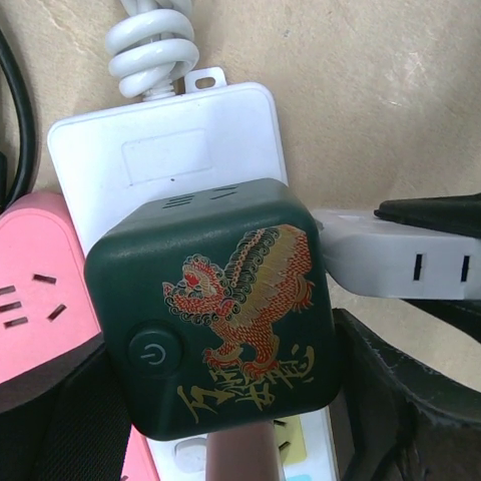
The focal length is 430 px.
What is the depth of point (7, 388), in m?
0.084
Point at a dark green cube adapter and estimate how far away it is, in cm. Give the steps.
Position in the image: (208, 288)
Opposite edges: (104, 332), (326, 286)
Span in pixels = sqrt((326 - 104)**2 + (332 - 286)**2) = 227 px
Actual span ~ 5.4 cm
Depth = focal length * actual span / span in pixels = 430 * 5.4 / 227 = 10.2 cm
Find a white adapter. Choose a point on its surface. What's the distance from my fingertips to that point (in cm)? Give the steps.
Where the fingertips would meet: pixel (241, 315), depth ~ 14.8 cm
White adapter: pixel (397, 261), depth ~ 10.9 cm
Forward = object depth - fingertip depth = 10.9 - 14.8 = -3.9 cm
Right of the fingertips ~ 4.2 cm
Down from the fingertips ~ -2.0 cm
Straight-line distance = sqrt(forward**2 + right**2 + down**2) = sqrt((-3.9)**2 + 4.2**2 + (-2.0)**2) = 6.1 cm
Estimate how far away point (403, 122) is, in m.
0.182
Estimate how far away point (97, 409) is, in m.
0.101
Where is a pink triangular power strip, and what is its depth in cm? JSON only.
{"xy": [8, 316], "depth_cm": 15.6}
